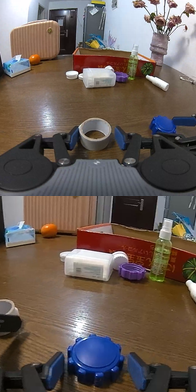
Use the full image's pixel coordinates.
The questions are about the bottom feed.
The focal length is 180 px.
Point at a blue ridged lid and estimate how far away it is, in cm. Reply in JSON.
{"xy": [95, 362], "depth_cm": 14.7}
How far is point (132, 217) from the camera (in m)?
4.331
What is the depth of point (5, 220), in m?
3.039
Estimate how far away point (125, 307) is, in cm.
26.5
